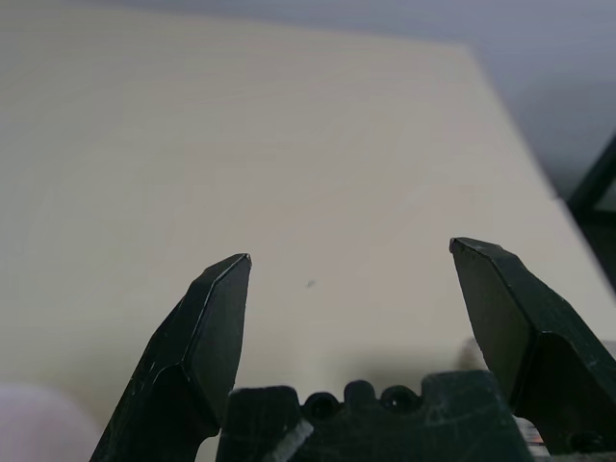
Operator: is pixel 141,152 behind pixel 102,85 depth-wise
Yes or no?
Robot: no
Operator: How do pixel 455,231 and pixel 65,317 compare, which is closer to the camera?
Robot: pixel 65,317
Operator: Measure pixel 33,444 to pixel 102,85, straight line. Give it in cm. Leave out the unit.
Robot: 43.9
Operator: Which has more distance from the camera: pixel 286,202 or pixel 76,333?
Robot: pixel 286,202
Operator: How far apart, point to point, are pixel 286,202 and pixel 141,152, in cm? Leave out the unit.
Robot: 16.8
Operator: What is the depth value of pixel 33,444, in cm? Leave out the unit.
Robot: 20.6
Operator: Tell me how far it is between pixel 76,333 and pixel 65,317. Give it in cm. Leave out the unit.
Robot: 1.6
